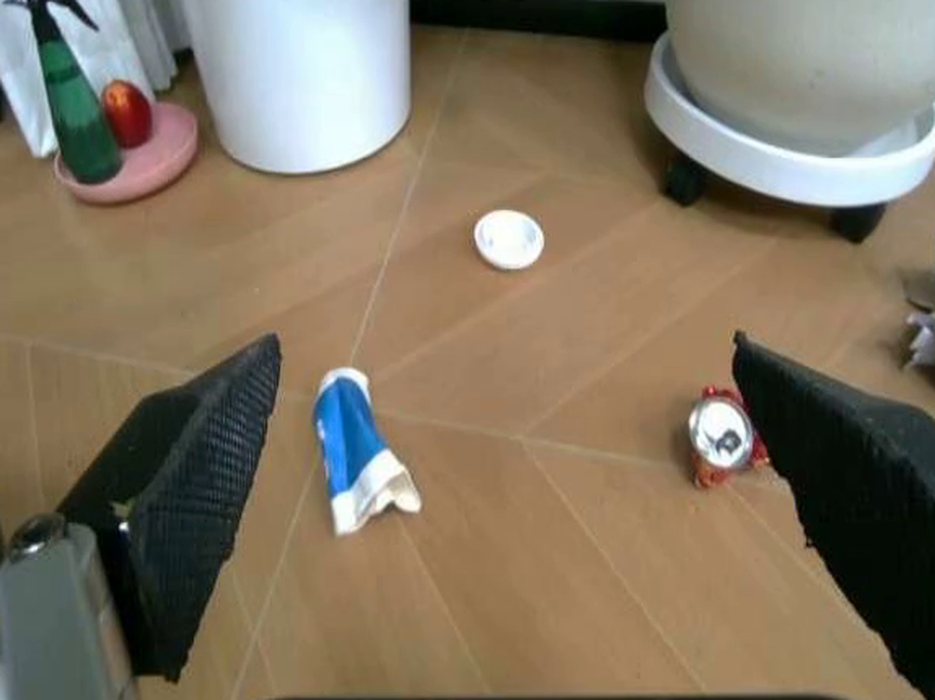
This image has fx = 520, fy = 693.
Please report the distance between the lens and the red can near column 722, row 432.
48 centimeters
Planning a pinch grasp on the white disc near column 507, row 240: how wide is it?
9 centimeters
Who is nearer to the camera, the crushed blue-white can near column 359, row 469 or the white disc near column 507, row 240?
the crushed blue-white can
